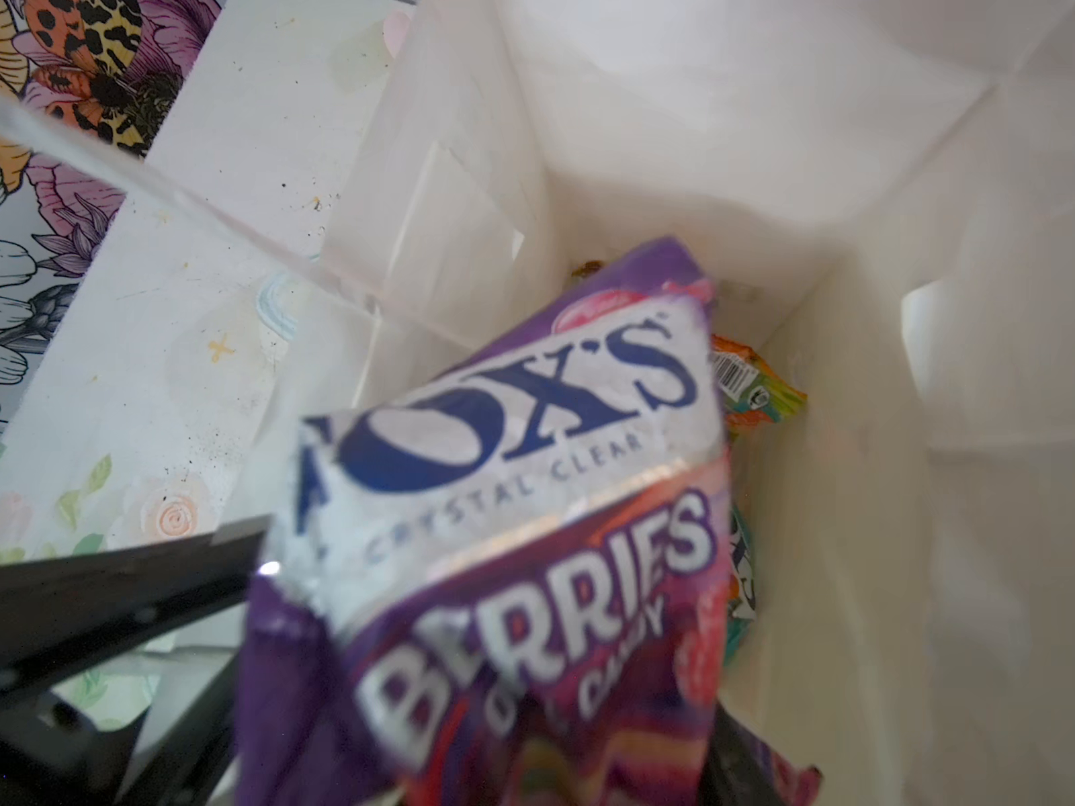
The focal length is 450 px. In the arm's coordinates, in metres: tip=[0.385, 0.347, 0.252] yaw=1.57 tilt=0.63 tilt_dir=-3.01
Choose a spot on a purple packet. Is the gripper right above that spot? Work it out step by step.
Purple packet: pixel (485, 647)
Where the gripper would land: (614, 556)
Error right in the picture ≈ -0.007 m
Error up in the picture ≈ 0.019 m, ignoring height (the point only appears below the landing spot because of the viewpoint)
Picture right, in the arm's axes = (cos(yaw), sin(yaw)) = (cos(1.57), sin(1.57)) = (0.001, 1.000)
Picture up, in the arm's axes = (-sin(yaw), cos(yaw)) = (-1.000, 0.001)
Move = error right * picture right + error up * picture up = -0.007 * (0.001, 1.000) + 0.019 * (-1.000, 0.001) = (-0.019, -0.007) m
Target = tip + move = (0.385, 0.347) + (-0.019, -0.007) = (0.366, 0.340) m
Length of the move = sqrt((-0.019)^2 + (-0.007)^2) = 0.02025 m
Lined up (within 0.02 m)? 0.02025 >= 0.02, so no
